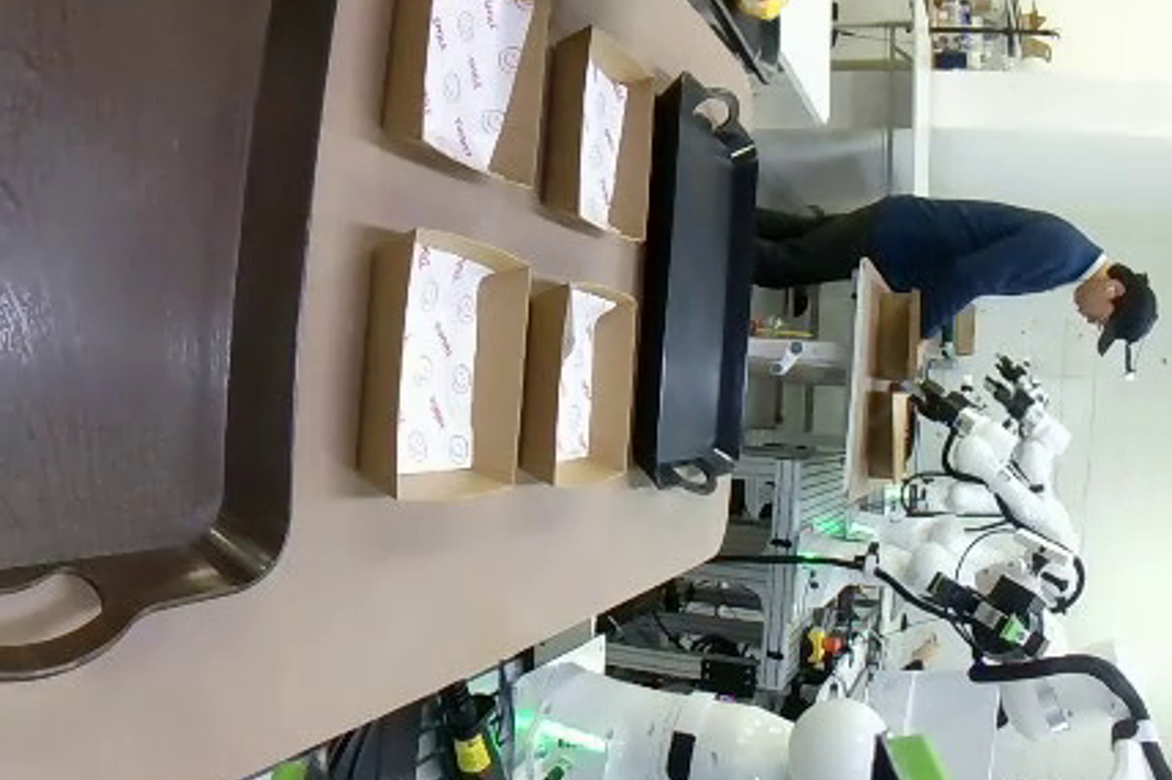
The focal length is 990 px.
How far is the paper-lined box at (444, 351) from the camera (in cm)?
59.5
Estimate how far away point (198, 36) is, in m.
0.37
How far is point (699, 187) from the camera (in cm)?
96.9
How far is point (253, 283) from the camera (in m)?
0.42
